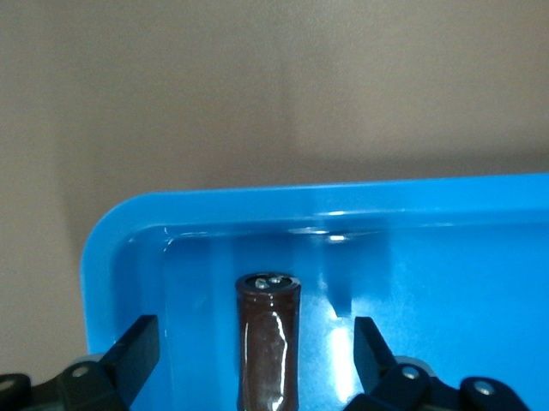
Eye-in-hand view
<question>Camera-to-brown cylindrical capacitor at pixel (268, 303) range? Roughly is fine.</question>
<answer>The depth is 14 cm.</answer>
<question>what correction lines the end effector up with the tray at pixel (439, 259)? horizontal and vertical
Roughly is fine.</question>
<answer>9 cm right and 4 cm up.</answer>
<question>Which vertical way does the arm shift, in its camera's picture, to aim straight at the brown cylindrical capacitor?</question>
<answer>Up, toward the brown cylindrical capacitor.</answer>
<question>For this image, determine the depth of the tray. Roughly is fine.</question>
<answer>It's 16 cm away.</answer>
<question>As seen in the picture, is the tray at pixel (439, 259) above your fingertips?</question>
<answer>Yes.</answer>
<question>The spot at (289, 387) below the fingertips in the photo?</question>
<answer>Yes.</answer>
